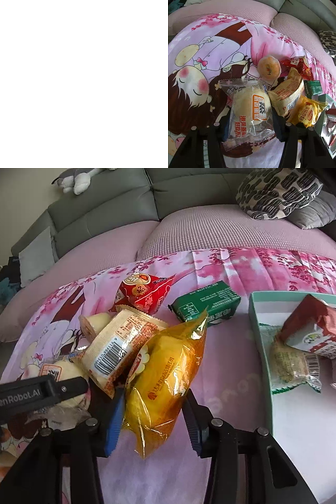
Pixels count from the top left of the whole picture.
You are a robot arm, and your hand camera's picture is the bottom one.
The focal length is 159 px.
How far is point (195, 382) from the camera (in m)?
0.136
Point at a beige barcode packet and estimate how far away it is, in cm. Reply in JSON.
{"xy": [118, 349], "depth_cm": 14.3}
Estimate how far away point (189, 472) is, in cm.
9.7
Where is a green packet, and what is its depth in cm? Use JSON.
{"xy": [206, 303], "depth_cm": 14.8}
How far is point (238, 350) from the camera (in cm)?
13.6
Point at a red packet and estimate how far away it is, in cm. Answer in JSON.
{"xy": [144, 291], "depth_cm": 15.8}
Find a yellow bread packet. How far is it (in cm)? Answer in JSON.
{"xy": [167, 369], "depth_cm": 10.3}
